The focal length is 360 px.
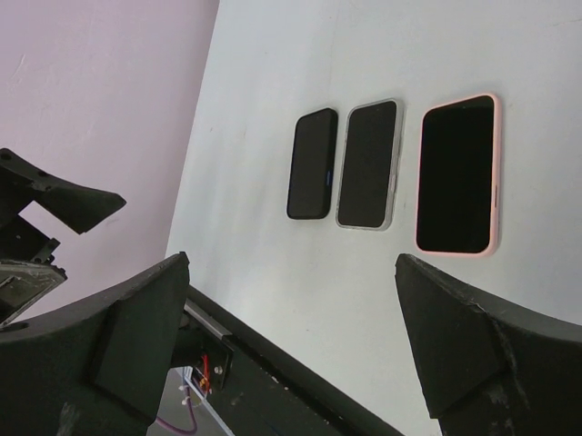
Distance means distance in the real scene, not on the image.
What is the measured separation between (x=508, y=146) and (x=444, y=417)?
27.9 cm

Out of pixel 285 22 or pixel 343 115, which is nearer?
pixel 343 115

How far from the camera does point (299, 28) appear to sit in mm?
570

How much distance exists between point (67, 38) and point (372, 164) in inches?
26.80

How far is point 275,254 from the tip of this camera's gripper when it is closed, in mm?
382

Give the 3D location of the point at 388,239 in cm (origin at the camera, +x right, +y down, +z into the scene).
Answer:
(10.2, 2.1, 38.6)

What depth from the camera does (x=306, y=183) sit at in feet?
1.589

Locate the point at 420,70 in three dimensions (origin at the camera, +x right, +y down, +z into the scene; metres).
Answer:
(0.138, -0.164, 0.387)

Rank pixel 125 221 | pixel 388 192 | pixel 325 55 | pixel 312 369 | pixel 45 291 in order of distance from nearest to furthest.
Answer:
pixel 45 291
pixel 388 192
pixel 312 369
pixel 325 55
pixel 125 221

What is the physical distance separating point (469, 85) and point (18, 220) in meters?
0.448

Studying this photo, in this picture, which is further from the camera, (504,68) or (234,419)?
(234,419)

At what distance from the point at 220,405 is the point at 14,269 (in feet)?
1.418

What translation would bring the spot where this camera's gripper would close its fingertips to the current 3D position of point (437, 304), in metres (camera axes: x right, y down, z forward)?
(0.044, 0.008, -0.044)

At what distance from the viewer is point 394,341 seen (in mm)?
363

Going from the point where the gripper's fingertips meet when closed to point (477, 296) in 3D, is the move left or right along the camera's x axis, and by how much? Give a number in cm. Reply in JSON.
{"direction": "right", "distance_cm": 5.0}

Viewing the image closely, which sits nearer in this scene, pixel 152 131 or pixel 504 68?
pixel 504 68

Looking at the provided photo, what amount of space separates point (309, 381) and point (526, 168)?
340mm

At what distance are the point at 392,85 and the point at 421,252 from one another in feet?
0.651

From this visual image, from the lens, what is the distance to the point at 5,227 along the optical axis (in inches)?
12.53

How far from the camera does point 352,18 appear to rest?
480 mm

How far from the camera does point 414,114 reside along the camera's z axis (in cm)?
38.5

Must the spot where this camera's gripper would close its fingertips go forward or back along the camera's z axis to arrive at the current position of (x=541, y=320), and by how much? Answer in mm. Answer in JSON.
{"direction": "back", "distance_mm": 71}

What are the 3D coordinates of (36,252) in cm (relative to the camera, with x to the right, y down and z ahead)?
(-24.7, 3.1, 33.7)

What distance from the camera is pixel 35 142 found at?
690mm

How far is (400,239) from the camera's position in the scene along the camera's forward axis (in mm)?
374

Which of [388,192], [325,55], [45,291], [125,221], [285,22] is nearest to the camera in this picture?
[45,291]

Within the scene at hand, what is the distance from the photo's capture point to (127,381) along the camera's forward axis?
0.311ft
